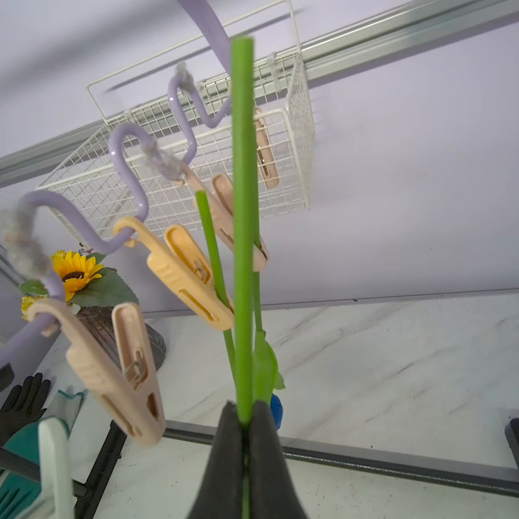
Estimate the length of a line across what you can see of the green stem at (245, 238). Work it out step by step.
Real size ≈ 8.8 cm
Endpoints: (243, 36), (248, 423)
Size in the image = √((248 - 243)² + (423 - 36)²) = 387 px
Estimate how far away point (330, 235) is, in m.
0.48
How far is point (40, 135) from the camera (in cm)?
45.0
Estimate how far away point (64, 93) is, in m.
0.40
